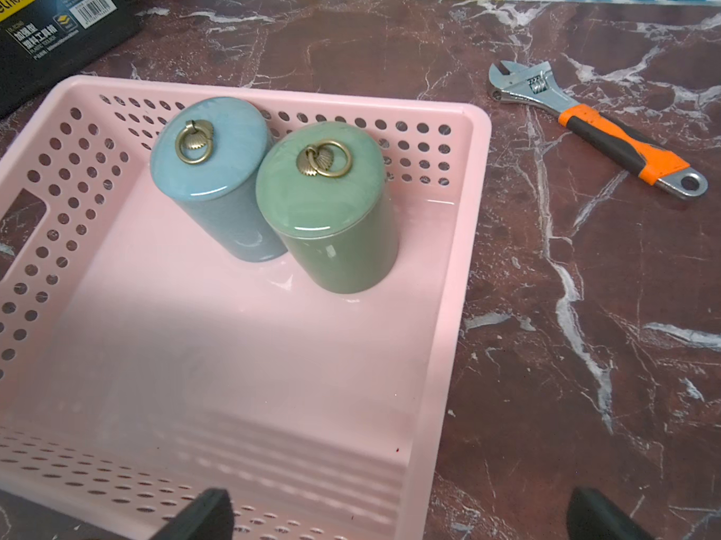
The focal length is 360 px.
I'm curious how wide the green canister at (319, 188) is. (Unit: centimeters)
~7.1 centimetres
